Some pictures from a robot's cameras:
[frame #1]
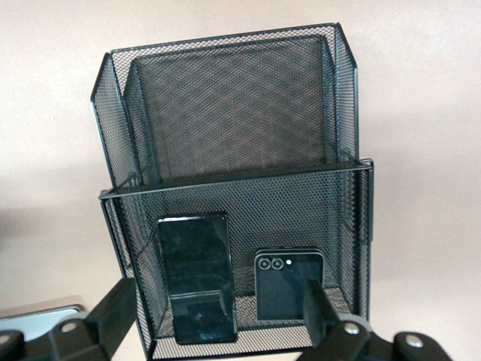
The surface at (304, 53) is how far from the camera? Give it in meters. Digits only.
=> 0.37
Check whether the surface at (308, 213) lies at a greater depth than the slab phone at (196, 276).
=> yes
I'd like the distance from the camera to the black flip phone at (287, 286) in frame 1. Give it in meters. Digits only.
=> 0.30
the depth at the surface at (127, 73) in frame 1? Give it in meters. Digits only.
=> 0.34
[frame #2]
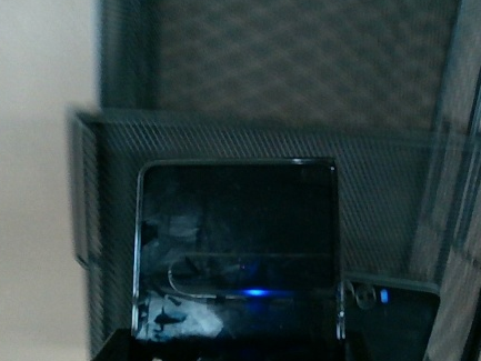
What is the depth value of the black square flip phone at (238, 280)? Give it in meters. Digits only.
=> 0.14
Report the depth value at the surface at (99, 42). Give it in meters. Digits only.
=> 0.22
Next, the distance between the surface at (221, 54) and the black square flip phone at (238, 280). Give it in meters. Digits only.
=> 0.25
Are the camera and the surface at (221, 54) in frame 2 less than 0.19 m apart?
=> no
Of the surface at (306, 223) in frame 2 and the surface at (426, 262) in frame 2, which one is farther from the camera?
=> surface at (426, 262) in frame 2
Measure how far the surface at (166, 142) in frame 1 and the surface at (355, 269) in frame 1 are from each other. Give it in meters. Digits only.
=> 0.29
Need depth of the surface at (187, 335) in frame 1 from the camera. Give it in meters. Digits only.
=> 0.33
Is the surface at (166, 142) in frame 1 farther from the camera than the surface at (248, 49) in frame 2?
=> yes
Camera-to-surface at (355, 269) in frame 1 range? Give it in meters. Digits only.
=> 0.32
